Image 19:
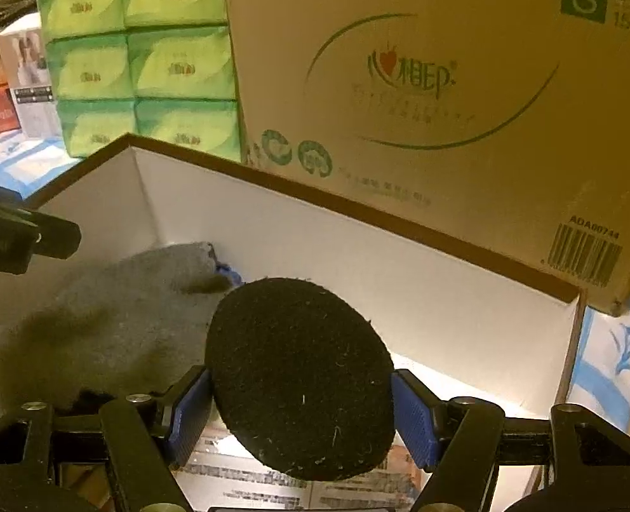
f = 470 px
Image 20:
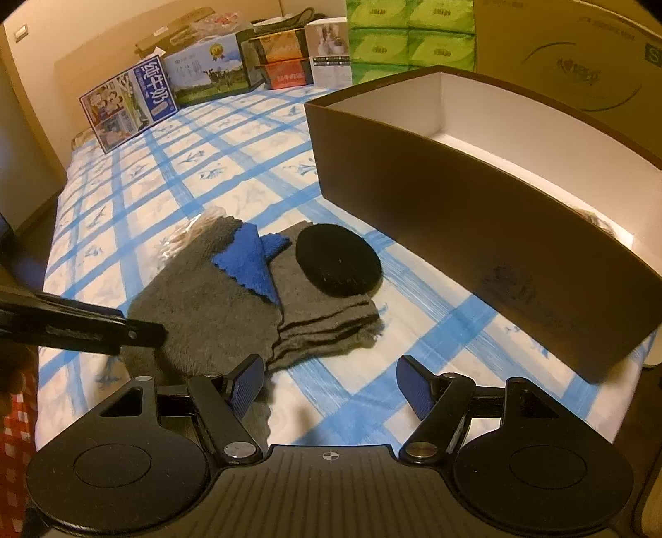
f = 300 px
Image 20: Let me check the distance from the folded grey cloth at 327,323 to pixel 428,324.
3.1 inches
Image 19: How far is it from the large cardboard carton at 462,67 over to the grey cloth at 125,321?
11.5 inches
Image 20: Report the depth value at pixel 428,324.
9.1 inches
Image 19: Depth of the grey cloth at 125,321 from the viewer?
12.2 inches
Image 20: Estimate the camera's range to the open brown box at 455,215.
8.2 inches
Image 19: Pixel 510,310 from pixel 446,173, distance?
6.0 inches
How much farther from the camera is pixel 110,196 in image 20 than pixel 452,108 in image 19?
6.4 inches
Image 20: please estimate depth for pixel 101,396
8.9 inches
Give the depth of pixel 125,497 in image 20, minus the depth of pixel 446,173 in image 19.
-12.9 inches
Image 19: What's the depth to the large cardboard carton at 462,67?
11.8 inches
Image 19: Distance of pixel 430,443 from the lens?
3.7 inches
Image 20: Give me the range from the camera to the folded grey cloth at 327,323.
9.2 inches
